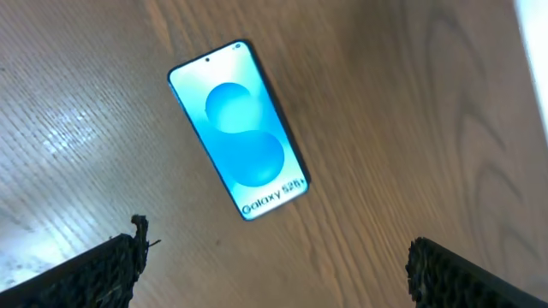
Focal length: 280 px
Estimate the camera's range to the phone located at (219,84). Give it in inches.
The depth is 9.6 in.
For alignment with the phone, how should the TCP move sideways and vertically in the tool frame? Give it in inches.
Needs 1.9 in to the left and 0.8 in up to point at the phone.
